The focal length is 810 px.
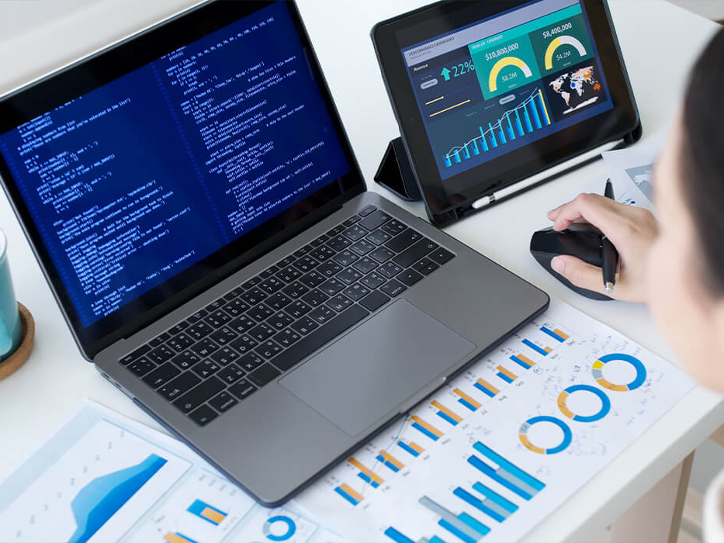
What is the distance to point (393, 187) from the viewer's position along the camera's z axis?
101 centimetres

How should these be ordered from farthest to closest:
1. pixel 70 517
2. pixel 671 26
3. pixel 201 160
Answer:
1. pixel 671 26
2. pixel 201 160
3. pixel 70 517

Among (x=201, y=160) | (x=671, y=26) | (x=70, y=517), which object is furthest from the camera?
(x=671, y=26)

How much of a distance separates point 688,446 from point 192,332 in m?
0.49

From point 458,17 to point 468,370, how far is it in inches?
16.2

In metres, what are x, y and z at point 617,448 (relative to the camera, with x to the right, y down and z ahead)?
(0.23, 0.16, 0.72)

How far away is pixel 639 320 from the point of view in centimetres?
85

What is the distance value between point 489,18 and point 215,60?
0.33m

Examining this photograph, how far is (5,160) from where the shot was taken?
737 mm

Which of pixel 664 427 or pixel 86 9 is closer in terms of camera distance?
pixel 664 427

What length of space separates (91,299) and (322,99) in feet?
1.13

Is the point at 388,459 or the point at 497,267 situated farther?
the point at 497,267

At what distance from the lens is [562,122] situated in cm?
101

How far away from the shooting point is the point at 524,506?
0.68 m

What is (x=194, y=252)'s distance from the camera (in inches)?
34.2

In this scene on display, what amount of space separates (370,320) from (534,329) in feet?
0.56

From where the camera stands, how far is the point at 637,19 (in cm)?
130

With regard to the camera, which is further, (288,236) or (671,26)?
(671,26)

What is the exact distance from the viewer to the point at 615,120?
1.05 meters

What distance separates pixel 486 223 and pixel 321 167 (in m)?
0.21

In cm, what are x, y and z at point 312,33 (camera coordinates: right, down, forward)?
(-8, -38, 132)

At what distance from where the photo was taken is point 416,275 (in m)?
0.89

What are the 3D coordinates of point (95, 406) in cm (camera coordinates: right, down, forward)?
(-26, 13, 80)
